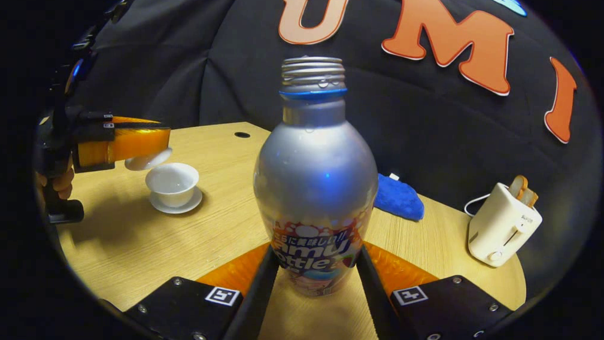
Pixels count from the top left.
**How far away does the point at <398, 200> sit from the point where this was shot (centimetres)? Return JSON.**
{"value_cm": 38.0}

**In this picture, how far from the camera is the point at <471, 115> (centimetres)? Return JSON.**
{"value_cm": 29.7}

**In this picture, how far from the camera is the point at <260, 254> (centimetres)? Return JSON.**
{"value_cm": 12.8}

